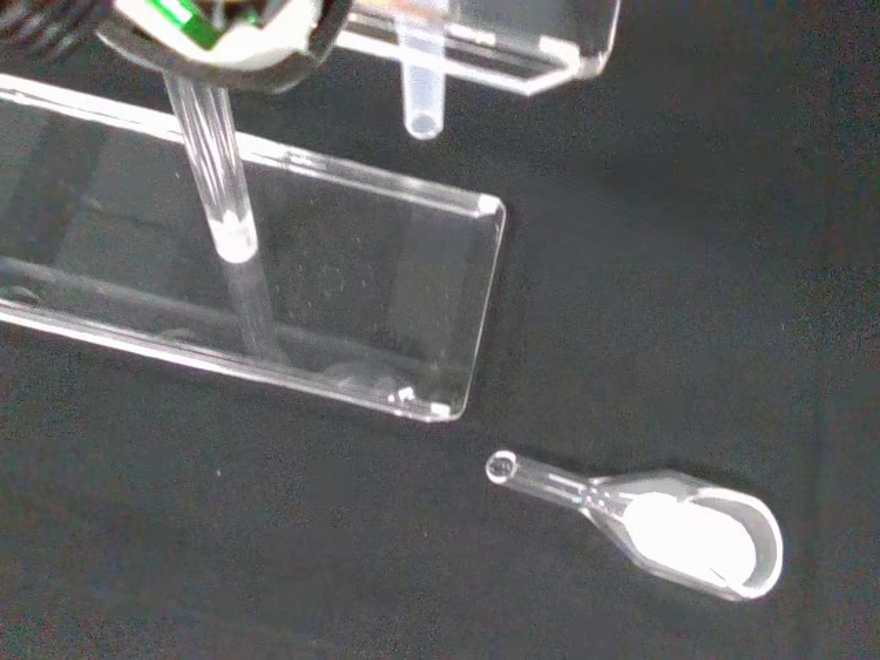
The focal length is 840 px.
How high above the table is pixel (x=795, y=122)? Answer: 0.0 inches
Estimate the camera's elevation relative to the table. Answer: 11.9 inches
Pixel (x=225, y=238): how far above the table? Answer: 0.8 inches
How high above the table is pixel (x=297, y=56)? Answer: 6.8 inches
